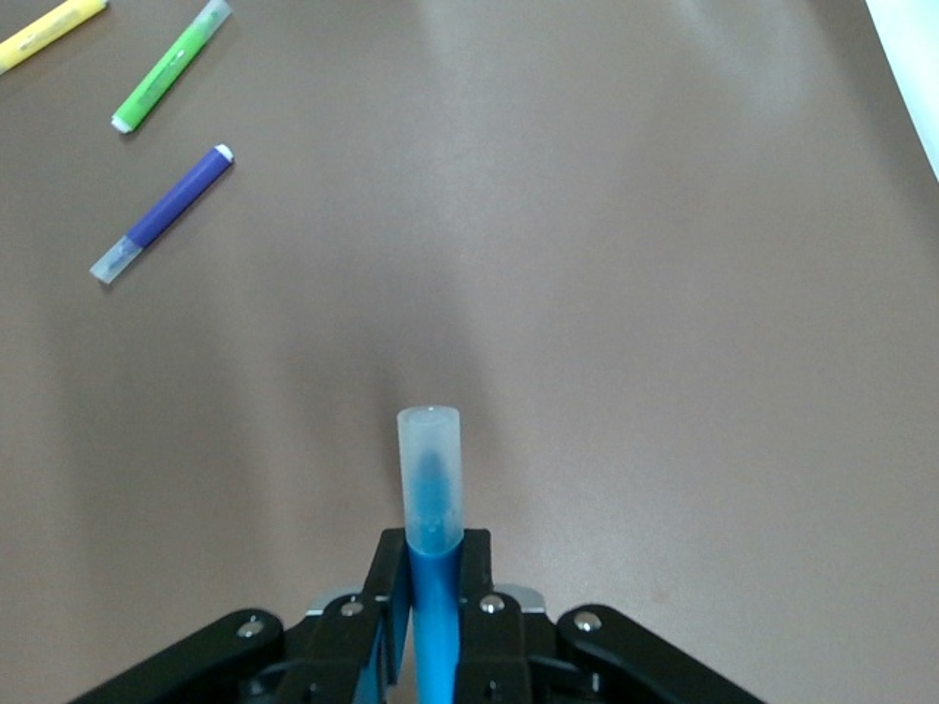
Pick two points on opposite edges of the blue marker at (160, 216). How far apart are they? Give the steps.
Real size ≈ 13.3 cm
Opposite edges: (98, 278), (230, 148)
Size in the image = √((230 − 98)² + (278 − 148)²) = 185 px
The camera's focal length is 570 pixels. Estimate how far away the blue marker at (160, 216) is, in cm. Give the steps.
Depth = focal length × real size / size in the image = 570 × 13.3 / 185 = 41.0 cm
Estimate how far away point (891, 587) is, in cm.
34.4
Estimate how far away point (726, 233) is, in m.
0.40
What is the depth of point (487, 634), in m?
0.11
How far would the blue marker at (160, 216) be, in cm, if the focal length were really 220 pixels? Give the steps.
Depth = focal length × real size / size in the image = 220 × 13.3 / 185 = 15.8 cm
